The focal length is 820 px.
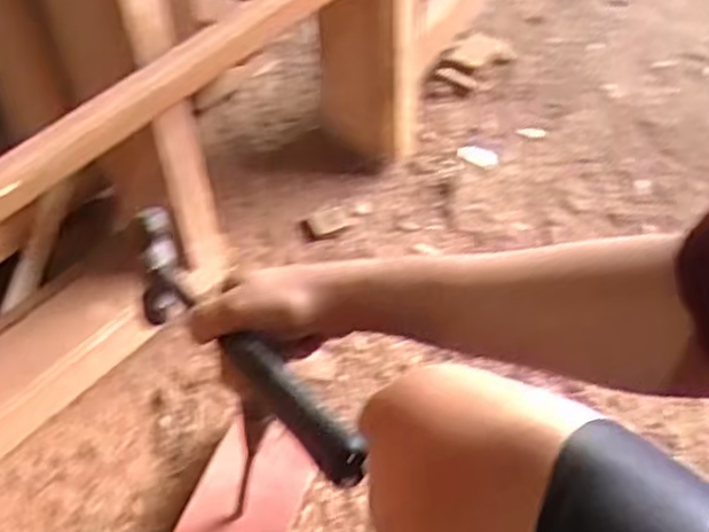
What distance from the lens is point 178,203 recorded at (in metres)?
0.841

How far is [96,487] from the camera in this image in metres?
0.795

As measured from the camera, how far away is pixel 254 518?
0.761 meters

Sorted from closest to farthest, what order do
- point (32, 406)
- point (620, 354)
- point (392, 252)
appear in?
point (620, 354) < point (32, 406) < point (392, 252)

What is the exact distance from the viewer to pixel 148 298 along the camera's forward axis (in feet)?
2.144

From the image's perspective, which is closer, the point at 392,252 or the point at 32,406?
the point at 32,406

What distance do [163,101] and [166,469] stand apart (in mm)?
380

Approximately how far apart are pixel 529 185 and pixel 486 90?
5.78 inches

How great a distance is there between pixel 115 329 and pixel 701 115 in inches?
31.65

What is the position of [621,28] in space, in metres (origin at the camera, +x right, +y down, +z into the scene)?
(0.352, -0.315, 1.199)

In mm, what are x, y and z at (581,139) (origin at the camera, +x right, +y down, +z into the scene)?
(283, -157, 1111)

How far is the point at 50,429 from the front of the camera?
82.3cm

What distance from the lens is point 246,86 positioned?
1090mm

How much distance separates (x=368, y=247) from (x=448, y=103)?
0.786ft

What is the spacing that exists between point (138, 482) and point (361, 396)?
0.850 ft

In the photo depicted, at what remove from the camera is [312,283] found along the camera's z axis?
21.40 inches

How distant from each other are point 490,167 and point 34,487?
2.203ft

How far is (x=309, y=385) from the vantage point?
88.2 cm

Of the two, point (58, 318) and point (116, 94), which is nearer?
point (116, 94)

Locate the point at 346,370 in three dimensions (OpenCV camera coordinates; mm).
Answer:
(-10, 116, 895)

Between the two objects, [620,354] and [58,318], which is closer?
[620,354]

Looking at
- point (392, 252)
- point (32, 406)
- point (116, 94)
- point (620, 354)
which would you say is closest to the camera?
point (620, 354)

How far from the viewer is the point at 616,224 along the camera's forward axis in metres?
1.061
